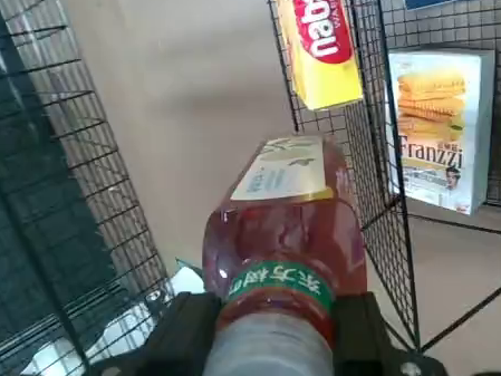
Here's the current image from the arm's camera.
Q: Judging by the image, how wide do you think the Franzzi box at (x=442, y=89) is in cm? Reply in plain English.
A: That'd be about 8.7 cm.
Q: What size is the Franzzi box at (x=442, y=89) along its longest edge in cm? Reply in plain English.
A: Estimated 15.8 cm.
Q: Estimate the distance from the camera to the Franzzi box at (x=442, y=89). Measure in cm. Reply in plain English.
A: It's 40.0 cm away.
